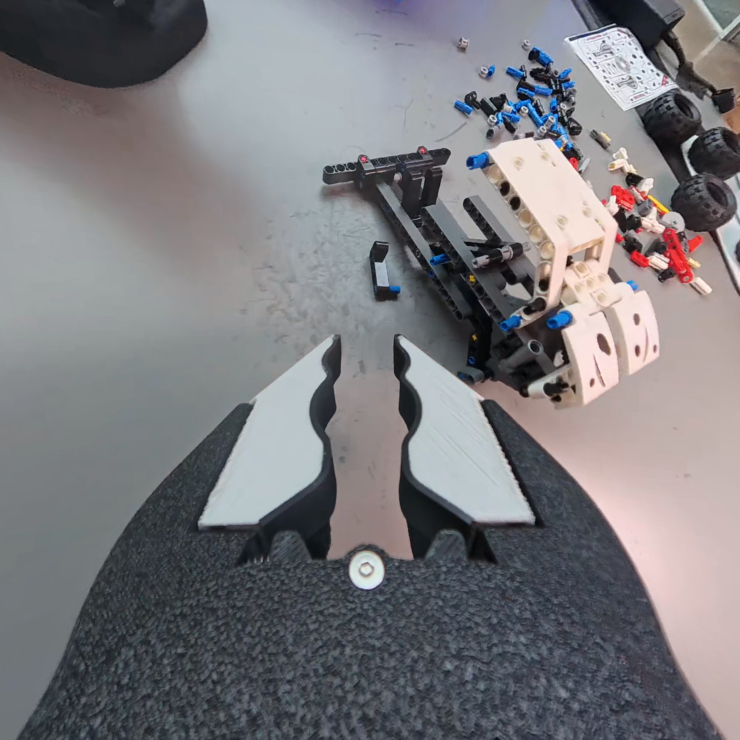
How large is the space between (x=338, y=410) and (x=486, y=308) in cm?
9.5

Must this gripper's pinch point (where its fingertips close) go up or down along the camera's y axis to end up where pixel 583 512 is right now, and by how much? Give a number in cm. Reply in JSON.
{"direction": "down", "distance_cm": 4.4}

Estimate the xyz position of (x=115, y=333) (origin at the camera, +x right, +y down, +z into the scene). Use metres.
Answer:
(-0.124, -0.018, 0.151)

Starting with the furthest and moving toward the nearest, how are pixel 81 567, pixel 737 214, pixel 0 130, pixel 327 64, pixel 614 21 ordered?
pixel 614 21, pixel 737 214, pixel 327 64, pixel 0 130, pixel 81 567

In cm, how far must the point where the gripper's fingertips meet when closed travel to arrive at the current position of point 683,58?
61.5

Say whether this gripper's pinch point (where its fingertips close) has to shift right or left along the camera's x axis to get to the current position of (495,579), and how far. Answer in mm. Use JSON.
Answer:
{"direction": "right", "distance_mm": 20}

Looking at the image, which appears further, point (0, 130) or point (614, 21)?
point (614, 21)

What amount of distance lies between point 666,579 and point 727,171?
1.335ft

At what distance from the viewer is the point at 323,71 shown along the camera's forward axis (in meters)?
0.24

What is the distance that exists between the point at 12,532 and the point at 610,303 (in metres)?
0.26

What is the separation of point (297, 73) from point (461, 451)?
0.29 m

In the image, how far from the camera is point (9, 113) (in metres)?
0.17

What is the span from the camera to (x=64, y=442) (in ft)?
0.44

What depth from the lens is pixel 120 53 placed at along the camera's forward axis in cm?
18.1

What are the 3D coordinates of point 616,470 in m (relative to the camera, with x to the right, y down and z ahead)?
(0.164, 0.067, 0.207)

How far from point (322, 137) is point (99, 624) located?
26.6cm

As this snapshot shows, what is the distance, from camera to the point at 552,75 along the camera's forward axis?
0.31 metres

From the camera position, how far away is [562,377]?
132 mm

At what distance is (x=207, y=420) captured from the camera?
151mm

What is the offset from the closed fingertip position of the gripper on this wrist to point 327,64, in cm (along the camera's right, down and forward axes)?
(-3.3, -22.2, 8.7)

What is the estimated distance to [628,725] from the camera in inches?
1.47

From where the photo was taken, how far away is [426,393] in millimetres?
99

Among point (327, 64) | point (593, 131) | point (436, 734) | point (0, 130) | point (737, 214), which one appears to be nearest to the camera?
point (436, 734)

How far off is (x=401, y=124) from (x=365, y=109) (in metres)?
0.03

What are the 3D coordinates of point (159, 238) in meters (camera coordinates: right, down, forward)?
(-0.115, -0.072, 0.169)

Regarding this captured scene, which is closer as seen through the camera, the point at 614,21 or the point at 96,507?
the point at 96,507

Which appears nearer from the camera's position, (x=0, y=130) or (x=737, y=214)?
(x=0, y=130)
